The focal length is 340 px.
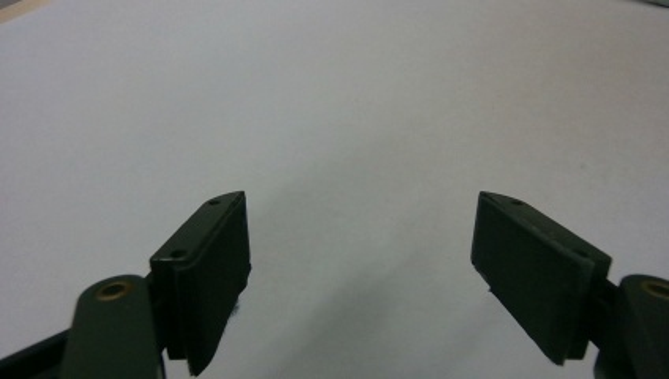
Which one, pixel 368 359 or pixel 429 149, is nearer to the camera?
pixel 368 359

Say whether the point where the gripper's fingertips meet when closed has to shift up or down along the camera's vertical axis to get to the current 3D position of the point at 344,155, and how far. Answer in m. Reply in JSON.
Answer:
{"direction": "up", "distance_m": 0.027}

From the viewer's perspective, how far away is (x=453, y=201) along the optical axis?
0.582ft

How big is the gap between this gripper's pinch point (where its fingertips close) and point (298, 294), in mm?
70

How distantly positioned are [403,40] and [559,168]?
5.37 inches

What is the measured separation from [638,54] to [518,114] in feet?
0.319

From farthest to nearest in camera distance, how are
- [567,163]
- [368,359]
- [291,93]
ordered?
1. [291,93]
2. [567,163]
3. [368,359]

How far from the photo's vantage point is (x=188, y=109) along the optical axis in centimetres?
23.5

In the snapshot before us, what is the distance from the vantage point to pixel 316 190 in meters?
0.190

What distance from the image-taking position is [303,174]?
19.7 centimetres

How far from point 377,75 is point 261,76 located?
0.083 metres

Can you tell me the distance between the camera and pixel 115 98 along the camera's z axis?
9.91 inches

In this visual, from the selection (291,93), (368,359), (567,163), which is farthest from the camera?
(291,93)

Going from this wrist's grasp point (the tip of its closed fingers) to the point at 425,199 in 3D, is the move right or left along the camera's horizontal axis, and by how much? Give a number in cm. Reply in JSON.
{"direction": "right", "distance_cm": 3.8}

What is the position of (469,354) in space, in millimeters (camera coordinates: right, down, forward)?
(56, 68, 142)

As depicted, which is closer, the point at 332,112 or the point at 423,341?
the point at 423,341

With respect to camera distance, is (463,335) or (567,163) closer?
(463,335)

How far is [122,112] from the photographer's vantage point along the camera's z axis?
24.3 centimetres

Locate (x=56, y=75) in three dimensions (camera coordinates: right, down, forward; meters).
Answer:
(-0.226, -0.093, 0.275)

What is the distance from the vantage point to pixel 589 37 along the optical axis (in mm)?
231

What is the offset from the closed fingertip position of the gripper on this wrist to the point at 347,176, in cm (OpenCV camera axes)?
(-0.2, -1.5, 7.9)

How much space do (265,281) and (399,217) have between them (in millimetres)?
75

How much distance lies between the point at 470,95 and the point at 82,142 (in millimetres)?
259

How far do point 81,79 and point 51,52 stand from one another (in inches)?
2.27

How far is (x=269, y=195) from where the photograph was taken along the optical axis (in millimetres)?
193

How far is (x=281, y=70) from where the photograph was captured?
0.804ft

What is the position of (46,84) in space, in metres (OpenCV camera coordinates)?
(-0.229, -0.084, 0.270)
